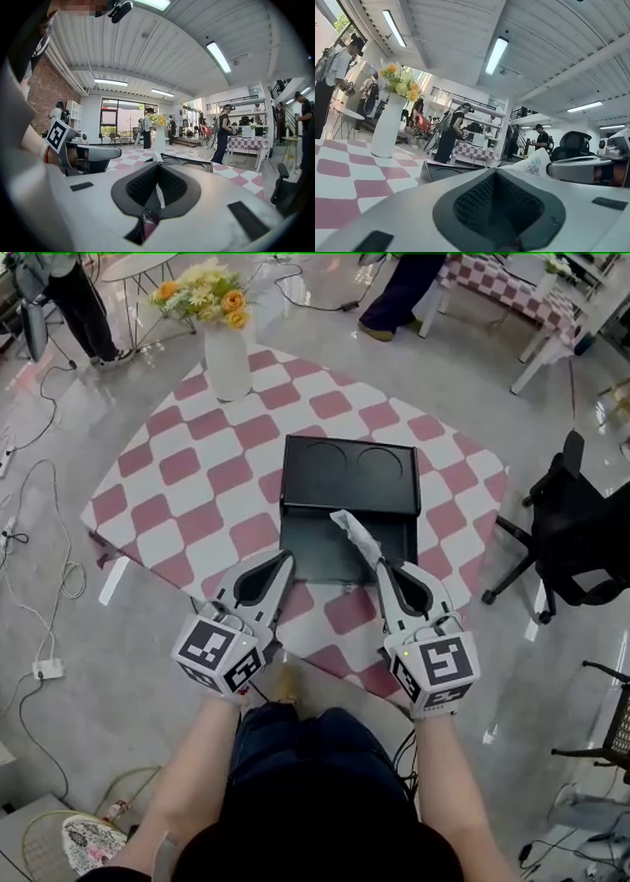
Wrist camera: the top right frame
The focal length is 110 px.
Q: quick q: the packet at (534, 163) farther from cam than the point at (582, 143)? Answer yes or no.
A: No.
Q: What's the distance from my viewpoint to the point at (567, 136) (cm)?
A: 71.7 cm.
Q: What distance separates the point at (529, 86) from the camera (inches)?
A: 123.7 in.
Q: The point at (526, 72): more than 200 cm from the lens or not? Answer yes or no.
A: Yes.
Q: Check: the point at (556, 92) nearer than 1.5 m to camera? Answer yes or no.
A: No.
